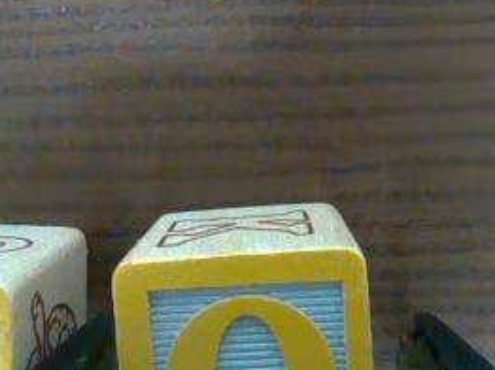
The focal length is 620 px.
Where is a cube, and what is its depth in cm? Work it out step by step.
Pixel: (242, 304)
Opposite edges: (119, 352), (370, 334)
Size in the image = √((370 - 119)² + (352 - 334)²) = 252 px
Physical size ≈ 2.9 cm
Distance = focal length · physical size / size in the image = 620 · 2.9 / 252 = 7.1 cm
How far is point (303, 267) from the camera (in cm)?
7.0
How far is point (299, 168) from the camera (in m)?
0.099
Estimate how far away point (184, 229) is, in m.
0.087
